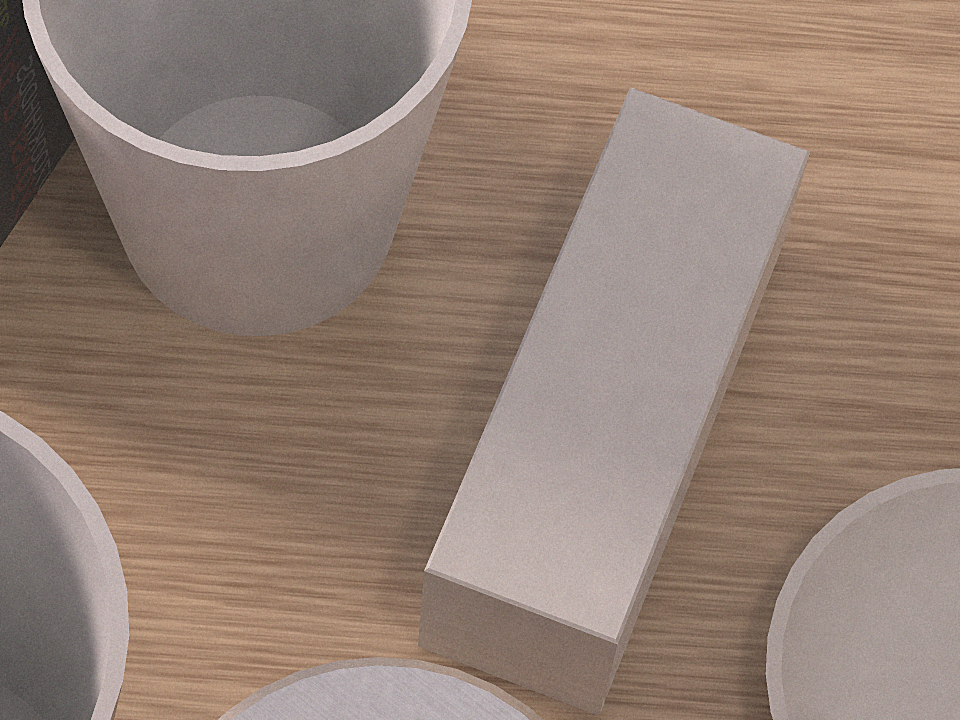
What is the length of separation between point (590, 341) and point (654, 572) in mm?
53

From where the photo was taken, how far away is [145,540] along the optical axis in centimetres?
61.5

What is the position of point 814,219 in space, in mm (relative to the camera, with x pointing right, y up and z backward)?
(71, 30, -653)

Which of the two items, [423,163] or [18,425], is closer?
[18,425]

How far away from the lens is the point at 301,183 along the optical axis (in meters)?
0.55

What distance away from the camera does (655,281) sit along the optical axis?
597mm

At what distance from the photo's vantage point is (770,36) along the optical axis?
672 mm

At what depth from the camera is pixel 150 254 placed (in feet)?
1.99

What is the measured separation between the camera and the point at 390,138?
556 millimetres

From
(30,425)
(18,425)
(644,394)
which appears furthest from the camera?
(30,425)

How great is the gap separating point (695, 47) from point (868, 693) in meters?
0.15

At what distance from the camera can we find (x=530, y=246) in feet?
2.12

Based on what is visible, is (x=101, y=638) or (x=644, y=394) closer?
(x=101, y=638)

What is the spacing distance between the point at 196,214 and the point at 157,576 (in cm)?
8.3

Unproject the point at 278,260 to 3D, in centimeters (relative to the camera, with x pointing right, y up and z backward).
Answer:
(-3.9, 1.9, -59.2)

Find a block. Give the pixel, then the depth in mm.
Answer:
[610, 402], 586 mm

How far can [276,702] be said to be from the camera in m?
0.44

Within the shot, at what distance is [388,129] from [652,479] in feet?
0.28
